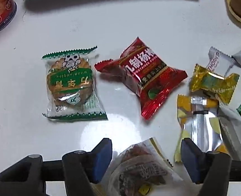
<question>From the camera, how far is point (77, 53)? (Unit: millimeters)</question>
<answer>Looks like 221 mm.</answer>
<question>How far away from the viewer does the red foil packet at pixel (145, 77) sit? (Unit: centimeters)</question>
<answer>Estimated at 18.9 cm.</answer>
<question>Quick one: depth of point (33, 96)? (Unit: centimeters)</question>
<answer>That's 22.6 cm.</answer>
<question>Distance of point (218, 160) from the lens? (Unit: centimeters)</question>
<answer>The camera is 8.6 cm from point (218, 160).</answer>
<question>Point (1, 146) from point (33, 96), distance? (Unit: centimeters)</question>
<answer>Roughly 7.0 cm in a straight line.</answer>
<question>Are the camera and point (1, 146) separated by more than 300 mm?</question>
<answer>No</answer>
